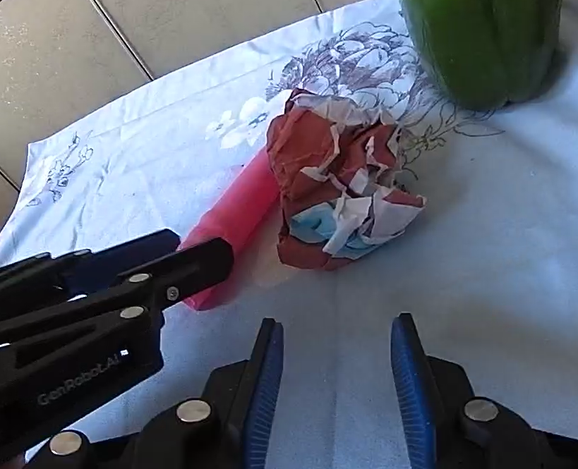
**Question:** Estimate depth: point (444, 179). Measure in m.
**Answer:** 0.170 m.

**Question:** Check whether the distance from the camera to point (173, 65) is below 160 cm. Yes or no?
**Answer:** Yes.

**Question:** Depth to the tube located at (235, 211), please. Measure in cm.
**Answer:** 19.4 cm.

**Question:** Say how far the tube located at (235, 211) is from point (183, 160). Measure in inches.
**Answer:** 4.0 in.

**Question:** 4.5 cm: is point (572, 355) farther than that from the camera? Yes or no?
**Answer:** Yes.

